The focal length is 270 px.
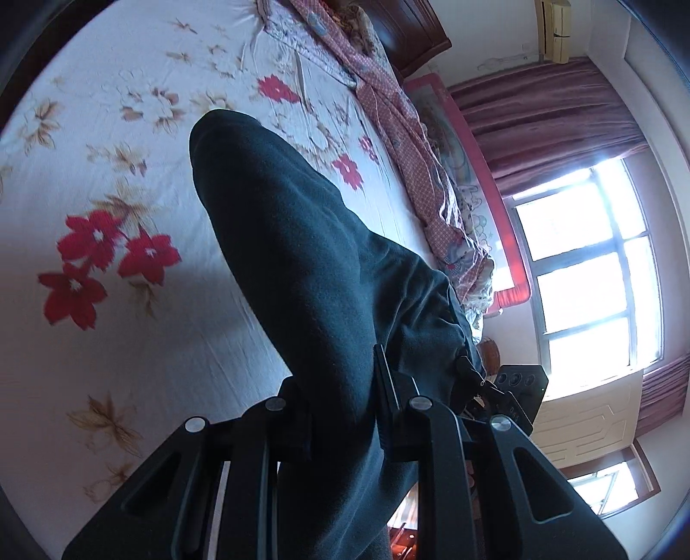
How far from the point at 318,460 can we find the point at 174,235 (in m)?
0.196

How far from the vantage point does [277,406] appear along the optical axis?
0.250 ft

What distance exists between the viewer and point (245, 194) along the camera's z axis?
8.6 cm

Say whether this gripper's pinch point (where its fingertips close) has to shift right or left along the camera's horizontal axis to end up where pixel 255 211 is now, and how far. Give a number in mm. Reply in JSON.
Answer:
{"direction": "left", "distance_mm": 31}

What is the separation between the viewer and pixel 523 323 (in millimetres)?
1807

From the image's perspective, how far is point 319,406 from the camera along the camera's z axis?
8.2cm

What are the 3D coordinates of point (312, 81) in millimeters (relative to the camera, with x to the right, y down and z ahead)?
(-76, -513, 504)

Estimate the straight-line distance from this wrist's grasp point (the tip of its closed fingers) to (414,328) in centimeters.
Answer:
10.2

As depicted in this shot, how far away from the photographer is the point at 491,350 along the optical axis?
193.4 cm

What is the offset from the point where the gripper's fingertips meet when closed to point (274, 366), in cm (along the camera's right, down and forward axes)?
(-6.5, 3.9, 10.7)

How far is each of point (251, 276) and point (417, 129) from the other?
1.067 meters

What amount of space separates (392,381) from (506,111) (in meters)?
2.624

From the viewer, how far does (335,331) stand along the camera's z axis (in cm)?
9.3

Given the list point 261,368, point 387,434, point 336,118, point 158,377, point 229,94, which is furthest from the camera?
point 336,118

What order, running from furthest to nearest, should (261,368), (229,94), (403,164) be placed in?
(403,164) > (229,94) > (261,368)

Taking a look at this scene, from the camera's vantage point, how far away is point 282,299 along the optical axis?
87 millimetres

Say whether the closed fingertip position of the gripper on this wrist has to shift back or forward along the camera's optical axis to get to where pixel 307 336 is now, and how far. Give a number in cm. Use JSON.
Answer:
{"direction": "back", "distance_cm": 4.5}

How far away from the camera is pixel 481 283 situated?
922 mm

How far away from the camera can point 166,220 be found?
0.582 feet

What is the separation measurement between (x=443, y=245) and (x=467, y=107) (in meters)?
1.950

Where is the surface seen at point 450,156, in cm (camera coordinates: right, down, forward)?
(68.5, -85.4, 146.3)

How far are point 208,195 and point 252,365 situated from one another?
16.9 cm

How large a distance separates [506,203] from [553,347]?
1.289 metres

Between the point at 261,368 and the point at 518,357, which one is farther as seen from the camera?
the point at 518,357

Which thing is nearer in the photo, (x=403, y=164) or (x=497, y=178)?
(x=403, y=164)

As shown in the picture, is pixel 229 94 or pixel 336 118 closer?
pixel 229 94

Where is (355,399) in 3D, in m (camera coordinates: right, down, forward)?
(0.004, 0.038, 0.085)
